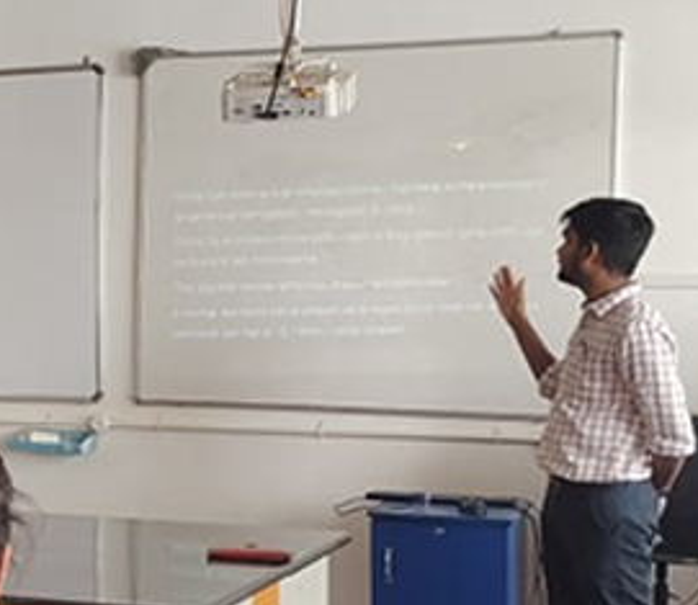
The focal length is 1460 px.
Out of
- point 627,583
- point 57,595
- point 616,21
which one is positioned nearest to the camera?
point 57,595

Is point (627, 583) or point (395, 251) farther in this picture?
point (395, 251)

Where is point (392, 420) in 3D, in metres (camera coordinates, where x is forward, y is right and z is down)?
(4.69, 0.14, 0.38)

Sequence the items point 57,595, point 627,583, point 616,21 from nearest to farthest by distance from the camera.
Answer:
point 57,595, point 627,583, point 616,21

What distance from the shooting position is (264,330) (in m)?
4.80

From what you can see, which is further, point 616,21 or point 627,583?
point 616,21

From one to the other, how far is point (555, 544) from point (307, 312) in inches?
49.2

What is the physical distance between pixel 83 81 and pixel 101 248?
0.57 meters

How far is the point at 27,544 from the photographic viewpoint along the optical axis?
264 cm

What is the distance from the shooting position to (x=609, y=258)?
12.6 ft

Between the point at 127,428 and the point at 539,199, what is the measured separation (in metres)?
1.57

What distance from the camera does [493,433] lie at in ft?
15.1

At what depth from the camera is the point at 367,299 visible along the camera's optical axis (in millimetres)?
4723

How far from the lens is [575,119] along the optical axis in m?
4.54

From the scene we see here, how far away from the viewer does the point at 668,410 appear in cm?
373

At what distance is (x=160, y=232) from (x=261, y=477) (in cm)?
89

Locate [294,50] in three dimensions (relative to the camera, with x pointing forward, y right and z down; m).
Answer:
(3.39, -0.13, -0.58)

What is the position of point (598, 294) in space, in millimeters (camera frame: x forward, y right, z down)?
(3866, 643, -18)

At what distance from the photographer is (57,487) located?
4.98 m

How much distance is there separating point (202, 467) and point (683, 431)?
175cm

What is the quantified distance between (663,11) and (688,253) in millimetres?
728

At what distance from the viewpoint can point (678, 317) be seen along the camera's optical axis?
4.46 meters

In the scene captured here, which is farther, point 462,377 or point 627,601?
point 462,377
